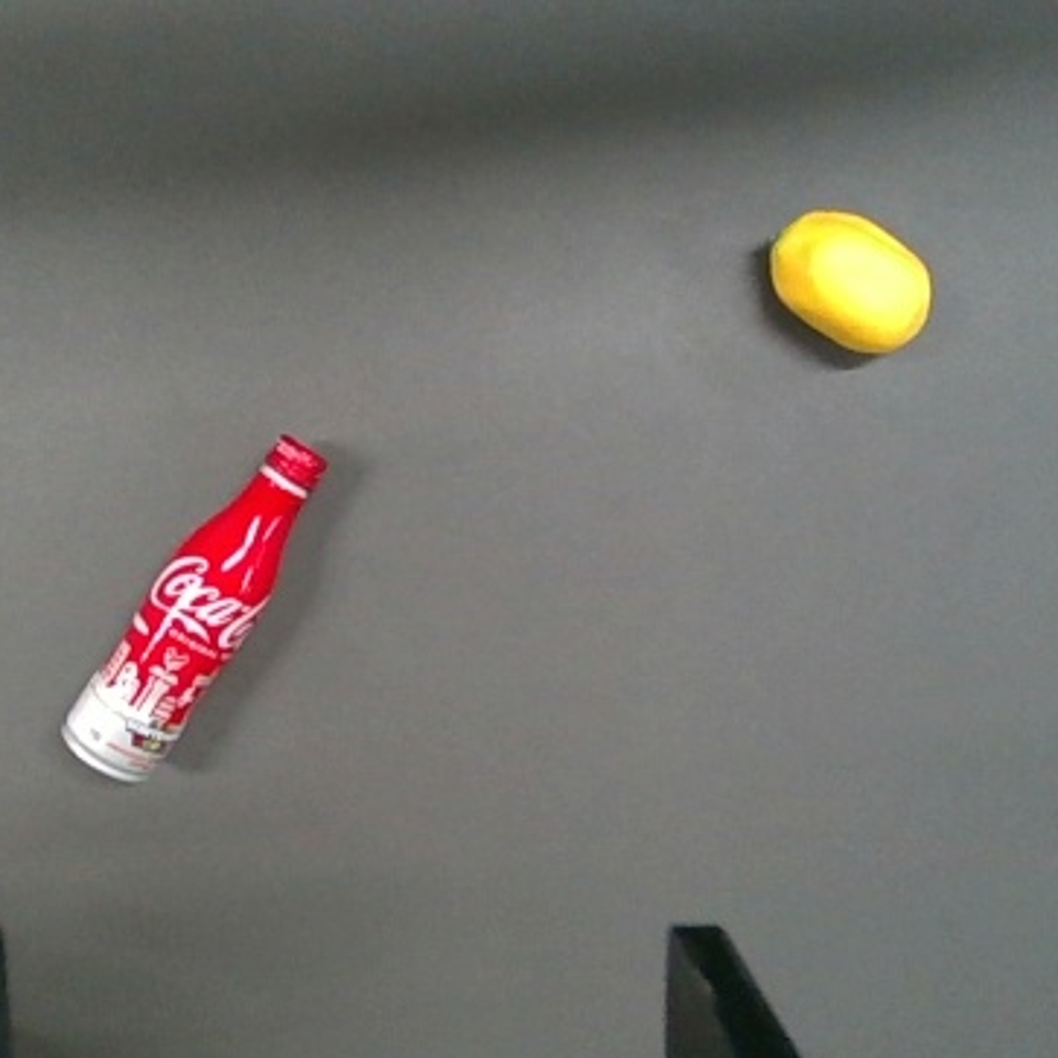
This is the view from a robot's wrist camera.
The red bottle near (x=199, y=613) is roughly 2.1 inches across.
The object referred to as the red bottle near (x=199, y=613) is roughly 7.5 inches long.
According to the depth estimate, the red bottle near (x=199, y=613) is 21.5 inches from the camera.
